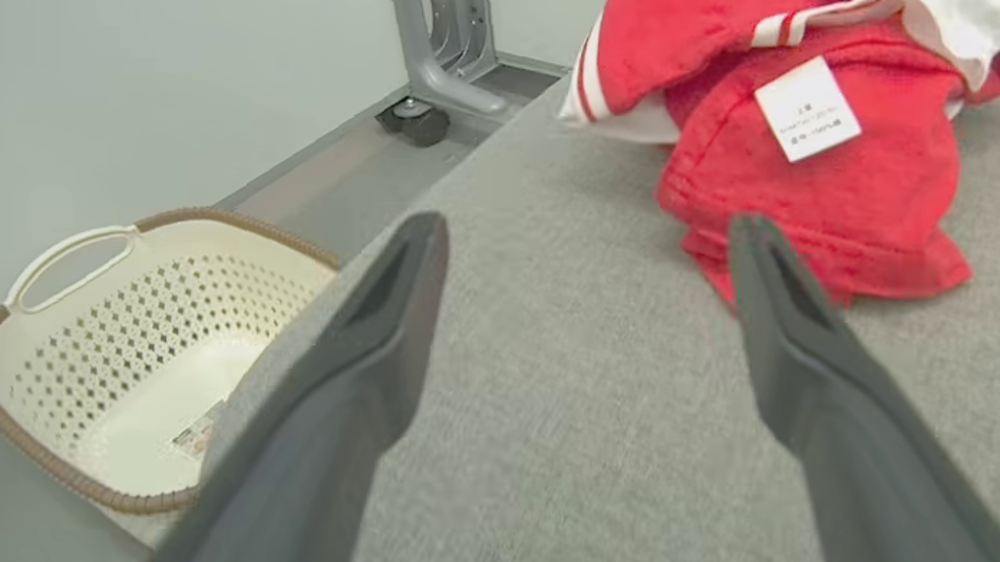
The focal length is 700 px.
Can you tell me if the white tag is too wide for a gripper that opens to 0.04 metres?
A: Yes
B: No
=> B
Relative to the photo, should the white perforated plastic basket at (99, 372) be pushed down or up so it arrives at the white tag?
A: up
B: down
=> A
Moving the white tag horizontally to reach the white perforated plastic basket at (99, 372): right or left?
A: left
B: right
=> A
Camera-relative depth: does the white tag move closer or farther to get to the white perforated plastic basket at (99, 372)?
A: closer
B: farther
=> B
